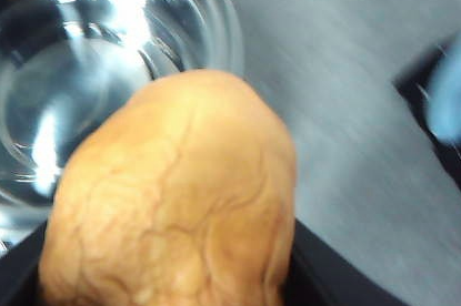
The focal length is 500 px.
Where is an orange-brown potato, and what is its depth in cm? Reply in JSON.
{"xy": [164, 263], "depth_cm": 7.9}
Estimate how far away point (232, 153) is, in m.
0.087
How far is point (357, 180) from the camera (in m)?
0.429
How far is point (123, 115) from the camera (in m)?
0.097
